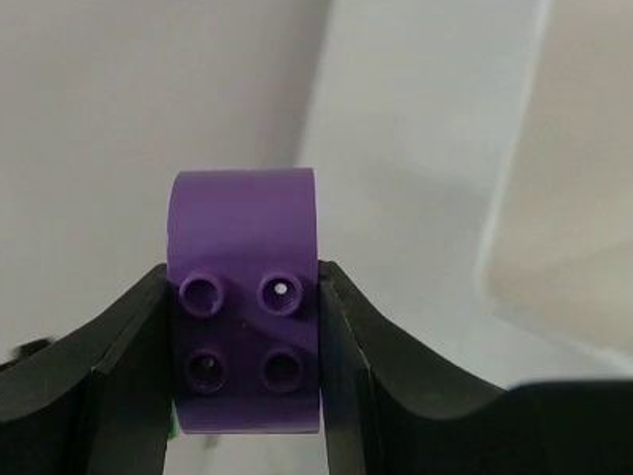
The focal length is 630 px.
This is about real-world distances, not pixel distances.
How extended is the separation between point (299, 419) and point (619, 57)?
19.6 cm

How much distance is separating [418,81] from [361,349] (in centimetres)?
42.9

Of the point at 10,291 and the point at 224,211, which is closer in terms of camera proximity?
the point at 224,211

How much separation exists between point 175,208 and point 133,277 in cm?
62.6

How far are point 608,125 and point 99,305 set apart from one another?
2.001 feet

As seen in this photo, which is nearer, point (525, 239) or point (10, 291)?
point (525, 239)

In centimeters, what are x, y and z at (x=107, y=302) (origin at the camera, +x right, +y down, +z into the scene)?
(-24.5, 7.7, 72.2)

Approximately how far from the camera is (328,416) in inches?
4.50

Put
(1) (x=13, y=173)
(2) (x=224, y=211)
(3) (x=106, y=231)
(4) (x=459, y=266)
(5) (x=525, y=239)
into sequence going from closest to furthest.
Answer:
(2) (x=224, y=211) < (5) (x=525, y=239) < (4) (x=459, y=266) < (1) (x=13, y=173) < (3) (x=106, y=231)

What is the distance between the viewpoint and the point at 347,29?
2.073 feet

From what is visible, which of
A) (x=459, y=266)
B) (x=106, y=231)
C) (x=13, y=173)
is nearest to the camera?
(x=459, y=266)

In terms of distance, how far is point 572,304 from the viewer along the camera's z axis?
244 mm

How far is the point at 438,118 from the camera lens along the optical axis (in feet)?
1.502

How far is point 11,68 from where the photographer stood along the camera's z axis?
2.039 feet

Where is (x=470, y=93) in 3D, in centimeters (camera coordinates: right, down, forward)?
(10.4, -9.8, 42.5)

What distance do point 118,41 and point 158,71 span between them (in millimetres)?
53

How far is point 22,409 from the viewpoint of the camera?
2.57 inches

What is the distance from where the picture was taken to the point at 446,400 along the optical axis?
0.072m

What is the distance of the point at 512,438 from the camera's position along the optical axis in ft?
0.123

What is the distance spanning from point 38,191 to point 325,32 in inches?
15.05

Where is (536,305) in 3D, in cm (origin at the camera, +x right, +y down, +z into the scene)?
(7.9, 2.4, 23.3)

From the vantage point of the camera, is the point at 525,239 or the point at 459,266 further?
the point at 459,266

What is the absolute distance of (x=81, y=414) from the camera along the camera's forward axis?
2.78 inches
